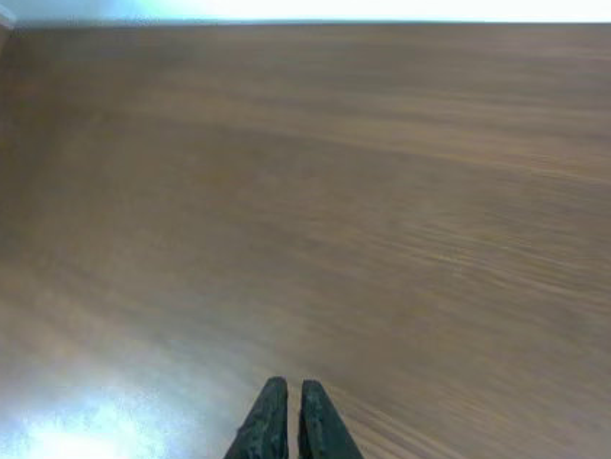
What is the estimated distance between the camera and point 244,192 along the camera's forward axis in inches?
21.45

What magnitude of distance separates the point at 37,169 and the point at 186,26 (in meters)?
0.34

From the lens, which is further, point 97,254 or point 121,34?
point 121,34

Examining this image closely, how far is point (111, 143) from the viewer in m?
0.68

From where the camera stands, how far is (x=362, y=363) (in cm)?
43.0

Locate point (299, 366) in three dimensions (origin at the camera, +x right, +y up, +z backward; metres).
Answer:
(-0.006, -0.133, -0.456)

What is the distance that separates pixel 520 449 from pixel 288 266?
0.26 metres

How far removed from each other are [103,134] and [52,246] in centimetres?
18.0

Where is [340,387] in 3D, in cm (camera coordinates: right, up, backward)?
(3.2, -14.4, -43.2)

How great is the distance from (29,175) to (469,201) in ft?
2.25

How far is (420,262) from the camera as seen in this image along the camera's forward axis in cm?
43.2

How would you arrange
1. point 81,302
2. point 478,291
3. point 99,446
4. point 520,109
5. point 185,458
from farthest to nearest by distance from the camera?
point 81,302 → point 99,446 → point 185,458 → point 520,109 → point 478,291

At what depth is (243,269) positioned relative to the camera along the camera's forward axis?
516 millimetres

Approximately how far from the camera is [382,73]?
1.656 feet

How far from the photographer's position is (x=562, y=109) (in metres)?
0.41

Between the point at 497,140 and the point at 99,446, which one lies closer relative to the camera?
the point at 497,140

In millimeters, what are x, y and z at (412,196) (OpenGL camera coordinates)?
(102, 31, -452)

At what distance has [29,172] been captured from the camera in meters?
0.76

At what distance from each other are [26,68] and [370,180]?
0.74m

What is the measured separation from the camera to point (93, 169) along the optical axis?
683 mm

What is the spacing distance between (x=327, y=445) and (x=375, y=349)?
0.38 m

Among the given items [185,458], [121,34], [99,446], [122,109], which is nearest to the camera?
[185,458]
